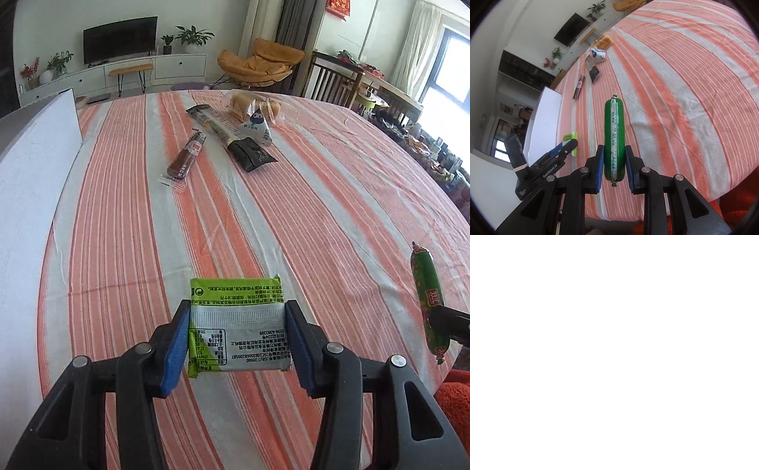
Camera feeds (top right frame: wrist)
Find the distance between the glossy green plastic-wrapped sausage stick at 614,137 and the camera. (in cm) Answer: 11.0 centimetres
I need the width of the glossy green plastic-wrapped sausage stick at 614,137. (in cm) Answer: 2.2 centimetres
